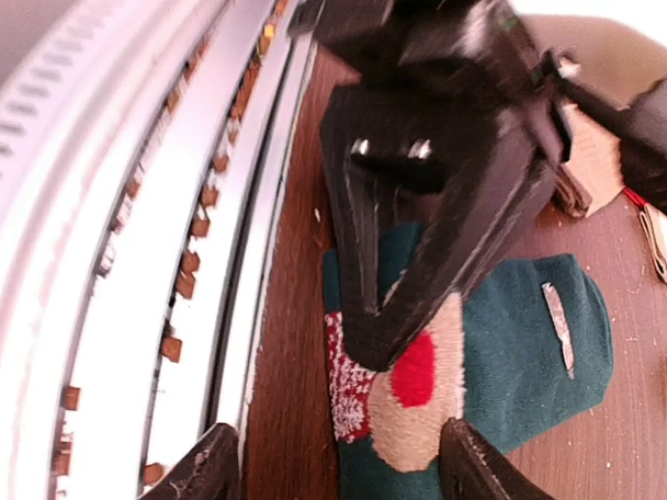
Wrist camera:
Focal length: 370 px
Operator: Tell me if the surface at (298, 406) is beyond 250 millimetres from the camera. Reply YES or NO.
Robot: NO
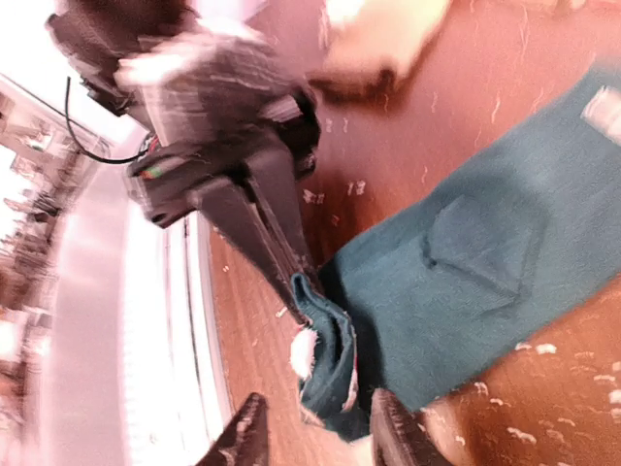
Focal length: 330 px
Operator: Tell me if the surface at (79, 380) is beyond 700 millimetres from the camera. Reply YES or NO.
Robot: NO
